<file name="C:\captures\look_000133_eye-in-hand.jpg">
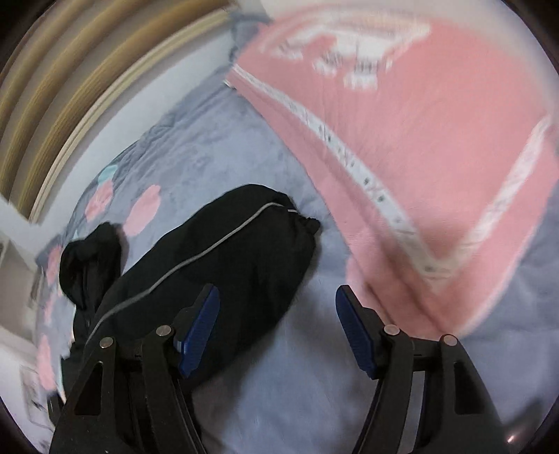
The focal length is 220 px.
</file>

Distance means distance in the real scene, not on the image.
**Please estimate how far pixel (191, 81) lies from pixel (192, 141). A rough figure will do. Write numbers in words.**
Forty centimetres.

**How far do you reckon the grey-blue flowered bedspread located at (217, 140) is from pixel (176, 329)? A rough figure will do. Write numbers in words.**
Forty-three centimetres.

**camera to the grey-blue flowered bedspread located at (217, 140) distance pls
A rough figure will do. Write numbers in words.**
Forty-two centimetres.

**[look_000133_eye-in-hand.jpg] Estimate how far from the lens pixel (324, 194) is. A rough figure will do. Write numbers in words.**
Twenty-three centimetres.

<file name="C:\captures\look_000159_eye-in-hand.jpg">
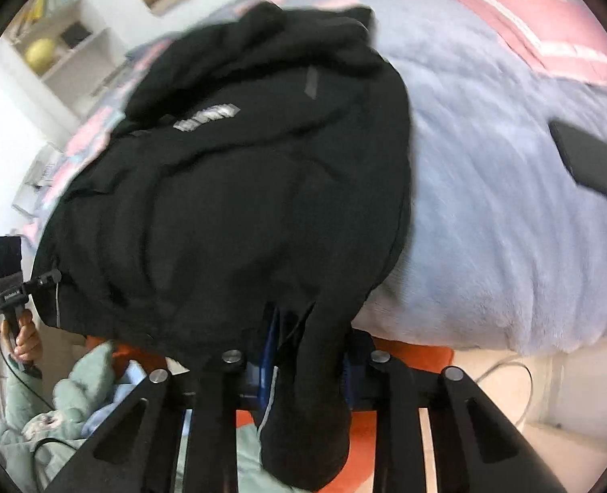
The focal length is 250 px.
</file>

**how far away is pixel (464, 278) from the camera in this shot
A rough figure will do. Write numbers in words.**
Twelve centimetres.

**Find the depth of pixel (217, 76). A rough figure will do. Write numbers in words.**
Twenty-three centimetres.

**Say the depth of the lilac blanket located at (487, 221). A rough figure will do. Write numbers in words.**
Twelve centimetres.

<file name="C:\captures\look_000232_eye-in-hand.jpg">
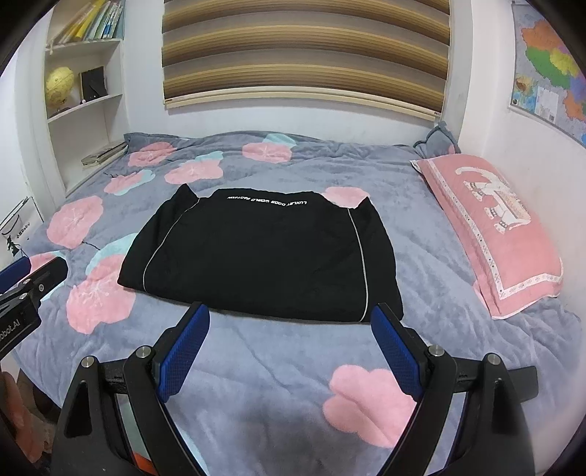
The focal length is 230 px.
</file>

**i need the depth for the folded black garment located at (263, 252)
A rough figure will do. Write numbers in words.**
Forty centimetres.

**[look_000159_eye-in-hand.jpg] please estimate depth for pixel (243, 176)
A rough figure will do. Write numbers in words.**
Fifteen centimetres.

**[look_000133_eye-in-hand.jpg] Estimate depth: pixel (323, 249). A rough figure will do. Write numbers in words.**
Twenty-one centimetres.

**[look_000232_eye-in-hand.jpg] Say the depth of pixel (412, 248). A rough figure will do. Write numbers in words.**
Fifty-one centimetres.

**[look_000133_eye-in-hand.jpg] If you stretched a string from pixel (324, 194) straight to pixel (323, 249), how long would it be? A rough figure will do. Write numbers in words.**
Six centimetres.

